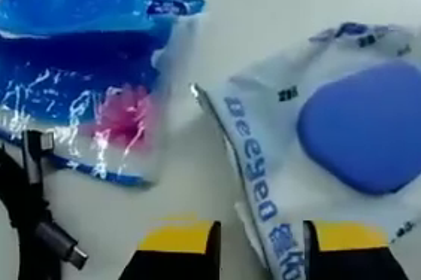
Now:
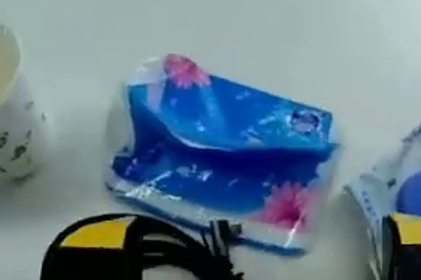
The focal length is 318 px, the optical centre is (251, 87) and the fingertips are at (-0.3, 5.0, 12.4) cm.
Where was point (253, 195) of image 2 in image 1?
[82, 102]
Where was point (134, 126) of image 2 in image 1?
out of view
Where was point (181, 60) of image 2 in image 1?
out of view
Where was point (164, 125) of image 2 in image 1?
out of view
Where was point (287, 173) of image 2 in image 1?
[127, 73]
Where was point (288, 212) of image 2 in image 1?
[126, 126]
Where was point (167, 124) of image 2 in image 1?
out of view
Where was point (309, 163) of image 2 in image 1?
[148, 53]
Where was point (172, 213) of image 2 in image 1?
out of view
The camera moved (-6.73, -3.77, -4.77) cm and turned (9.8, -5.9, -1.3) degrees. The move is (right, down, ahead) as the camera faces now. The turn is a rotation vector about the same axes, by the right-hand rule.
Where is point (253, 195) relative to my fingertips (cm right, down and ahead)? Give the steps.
Match in image 1: (82, 102)
Lens distortion: too large to triangulate
Estimated depth ~ 18.7 cm
Right of the camera ~ 0.1 cm
Down from the camera ~ 6.7 cm
Offset = (right, down, depth) - fingertips = (0.1, 6.7, 18.7) - (-0.3, 5.0, 12.4) = (0.4, 1.7, 6.3) cm
Would the fingertips close on that exact spot? no
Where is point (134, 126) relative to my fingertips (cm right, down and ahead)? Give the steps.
Match in image 1: out of view, so can't triangulate
Estimated depth ~ 17.9 cm
Right of the camera ~ -7.0 cm
Down from the camera ~ 2.3 cm
Offset = (right, down, depth) - fingertips = (-7.0, 2.3, 17.9) - (-0.3, 5.0, 12.4) = (-6.7, -2.7, 5.5) cm
Would the fingertips close on that exact spot? no
